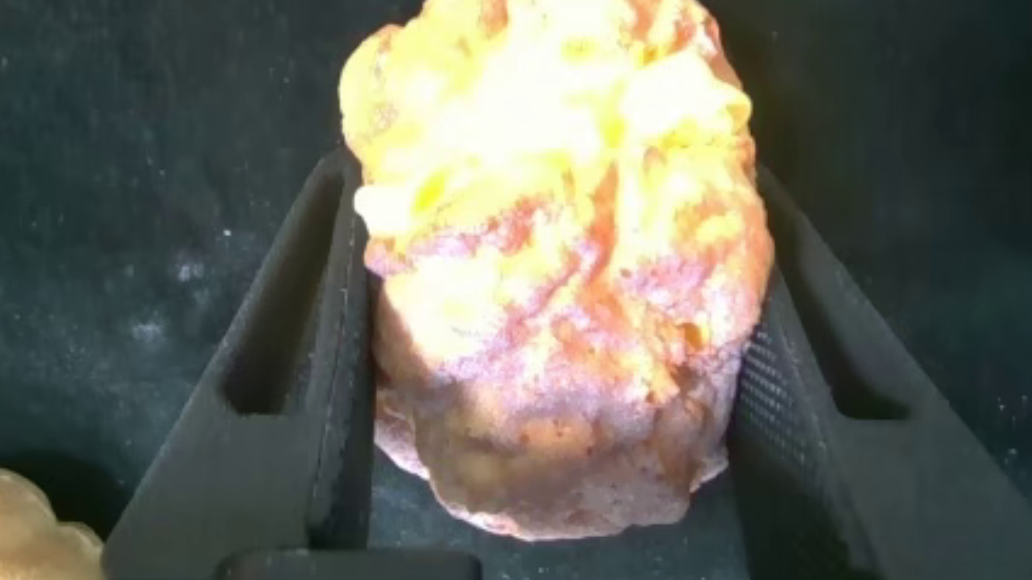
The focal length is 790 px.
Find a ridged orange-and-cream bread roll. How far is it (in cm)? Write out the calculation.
Position in the image: (545, 103)
Edges: (373, 271), (767, 228)
Apparent size = √((767 − 373)² + (271 − 228)²) = 396 px
Physical size ≈ 4.6 cm
Depth = focal length × physical size / apparent size = 790 × 4.6 / 396 = 9.2 cm
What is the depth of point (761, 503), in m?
0.088
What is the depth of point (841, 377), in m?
0.085
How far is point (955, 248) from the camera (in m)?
0.130
